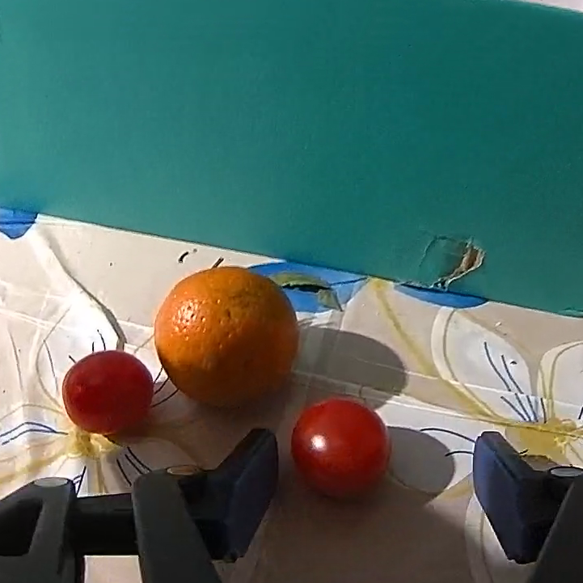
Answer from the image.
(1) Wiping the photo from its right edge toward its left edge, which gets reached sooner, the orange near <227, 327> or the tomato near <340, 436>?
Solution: the tomato
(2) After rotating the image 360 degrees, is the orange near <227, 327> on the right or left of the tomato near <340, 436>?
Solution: left
